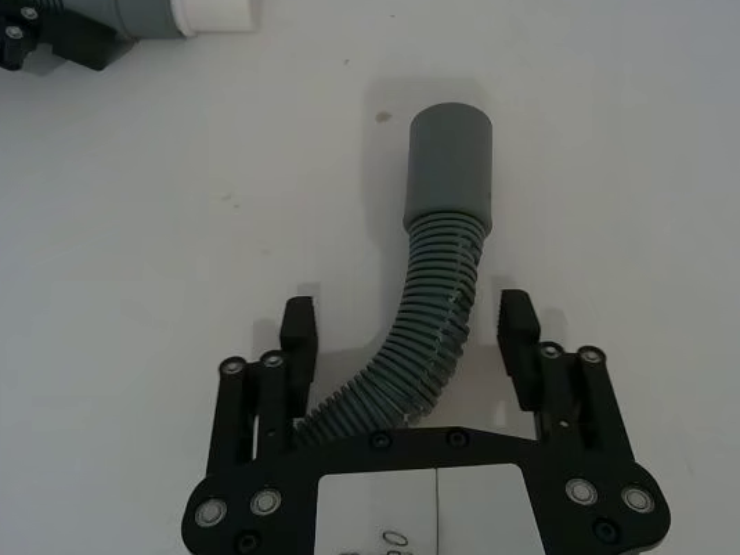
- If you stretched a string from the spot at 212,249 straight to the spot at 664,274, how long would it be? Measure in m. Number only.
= 0.15
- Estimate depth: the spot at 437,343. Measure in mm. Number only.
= 150
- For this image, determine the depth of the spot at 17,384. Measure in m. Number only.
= 0.18
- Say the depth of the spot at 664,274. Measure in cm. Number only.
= 17
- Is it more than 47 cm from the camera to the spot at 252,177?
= no
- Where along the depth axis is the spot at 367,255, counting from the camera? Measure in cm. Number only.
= 18
